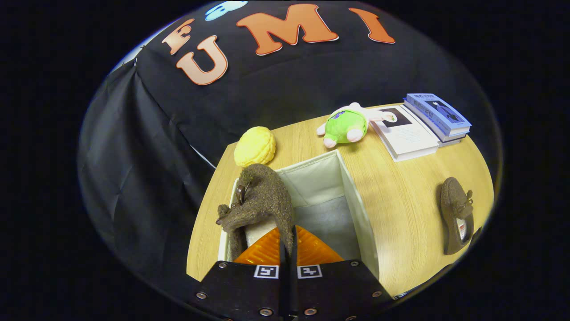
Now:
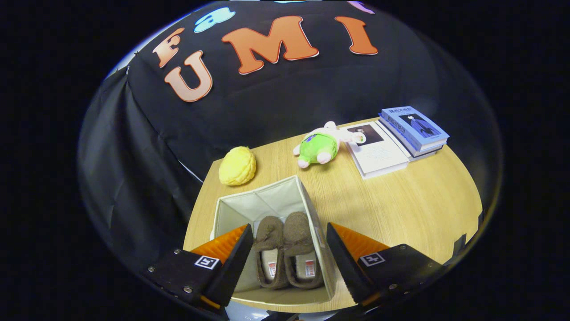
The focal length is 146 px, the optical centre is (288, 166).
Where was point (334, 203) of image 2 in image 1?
[366, 186]
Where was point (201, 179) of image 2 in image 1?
[214, 164]
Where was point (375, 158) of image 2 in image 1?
[406, 139]
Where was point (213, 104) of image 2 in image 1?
[229, 86]
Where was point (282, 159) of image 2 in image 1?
[305, 140]
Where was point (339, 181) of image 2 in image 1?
[369, 162]
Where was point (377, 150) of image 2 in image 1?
[407, 132]
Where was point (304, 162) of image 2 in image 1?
[331, 141]
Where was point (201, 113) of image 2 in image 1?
[216, 96]
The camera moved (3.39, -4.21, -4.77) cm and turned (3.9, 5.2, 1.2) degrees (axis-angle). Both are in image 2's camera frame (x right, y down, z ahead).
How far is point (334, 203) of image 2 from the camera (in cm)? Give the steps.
In image 1: (366, 186)
Lens distortion: too large to triangulate
Depth ≈ 37.8 cm
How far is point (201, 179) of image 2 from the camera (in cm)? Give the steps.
In image 1: (214, 164)
Lens distortion: too large to triangulate
Depth ≈ 108.7 cm
